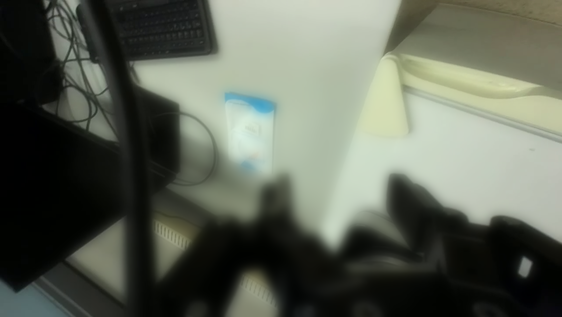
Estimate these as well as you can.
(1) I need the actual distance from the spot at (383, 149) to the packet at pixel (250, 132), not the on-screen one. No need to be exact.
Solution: ~38 cm
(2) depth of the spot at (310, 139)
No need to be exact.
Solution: That's 72 cm.
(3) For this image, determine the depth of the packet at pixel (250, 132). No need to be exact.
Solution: Close to 80 cm.
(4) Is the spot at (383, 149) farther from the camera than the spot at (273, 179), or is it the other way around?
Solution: The spot at (273, 179) sits farther back.
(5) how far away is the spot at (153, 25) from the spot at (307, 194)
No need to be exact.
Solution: About 56 cm.
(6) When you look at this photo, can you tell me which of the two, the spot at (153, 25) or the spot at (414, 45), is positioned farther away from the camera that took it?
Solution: The spot at (153, 25) is further away.
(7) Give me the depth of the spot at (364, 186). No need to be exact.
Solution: Looks like 55 cm.
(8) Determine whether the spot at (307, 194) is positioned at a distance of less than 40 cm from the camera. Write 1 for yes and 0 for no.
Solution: 0
